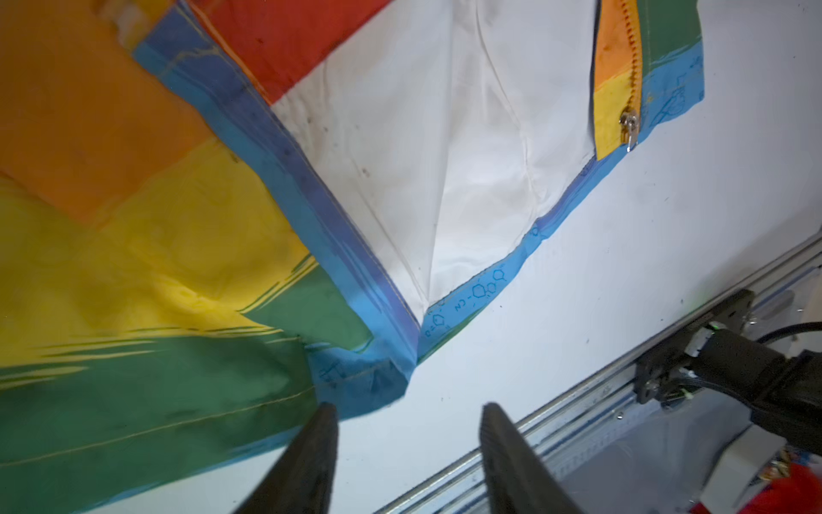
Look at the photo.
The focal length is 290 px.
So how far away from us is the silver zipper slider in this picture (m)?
roughly 0.198 meters
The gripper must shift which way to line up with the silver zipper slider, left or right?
right
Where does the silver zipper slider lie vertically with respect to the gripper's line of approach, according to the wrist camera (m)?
0.078 meters up
